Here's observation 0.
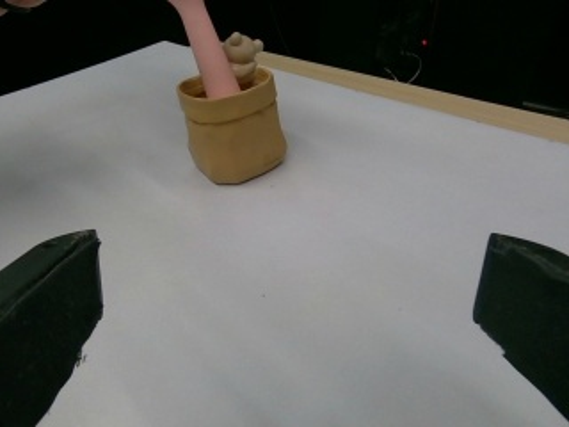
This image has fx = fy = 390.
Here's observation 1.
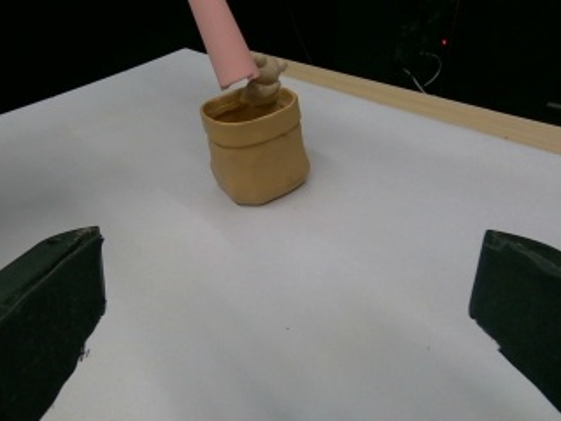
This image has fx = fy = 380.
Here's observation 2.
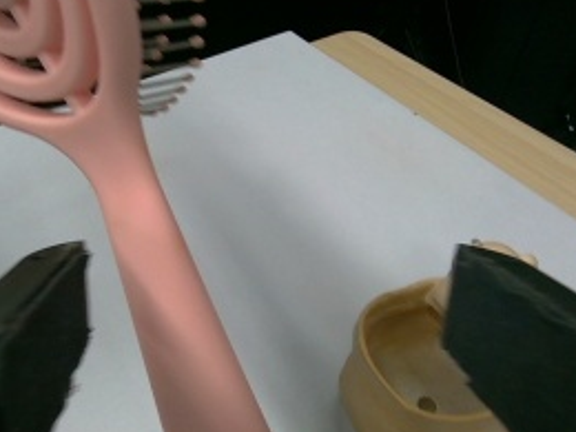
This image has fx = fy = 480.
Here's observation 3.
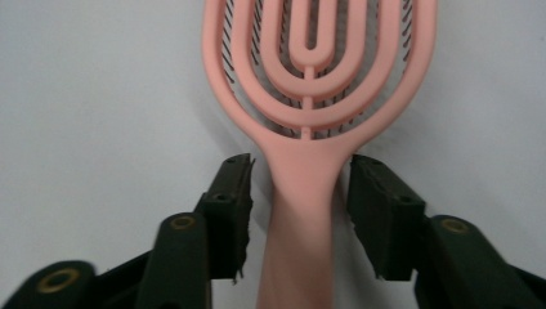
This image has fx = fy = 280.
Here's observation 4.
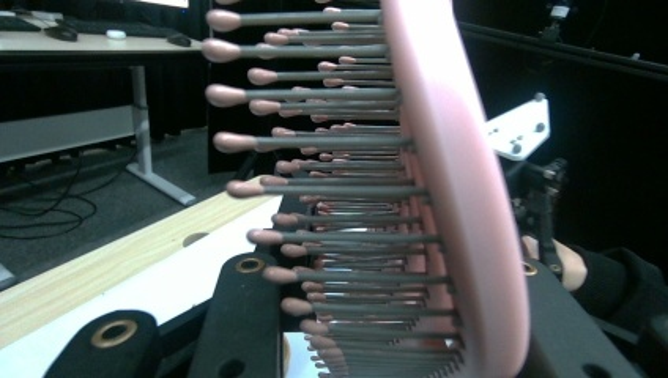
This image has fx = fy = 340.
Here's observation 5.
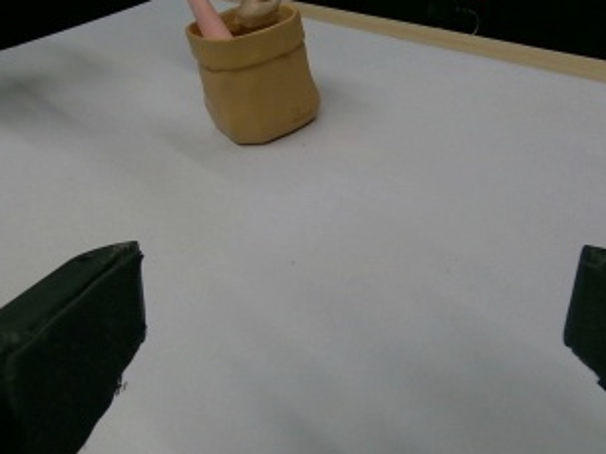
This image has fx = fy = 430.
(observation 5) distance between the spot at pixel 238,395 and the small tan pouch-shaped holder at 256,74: 7.7 in
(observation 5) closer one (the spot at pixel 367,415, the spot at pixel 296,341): The spot at pixel 367,415
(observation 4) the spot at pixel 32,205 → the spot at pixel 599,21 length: 86.7 in
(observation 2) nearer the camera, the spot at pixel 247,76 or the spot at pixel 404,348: The spot at pixel 404,348
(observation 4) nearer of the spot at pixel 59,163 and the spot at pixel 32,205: The spot at pixel 32,205
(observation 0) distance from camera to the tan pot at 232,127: 11.4 in
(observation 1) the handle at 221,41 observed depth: 10.1 in
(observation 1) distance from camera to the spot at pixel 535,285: 2.9 in
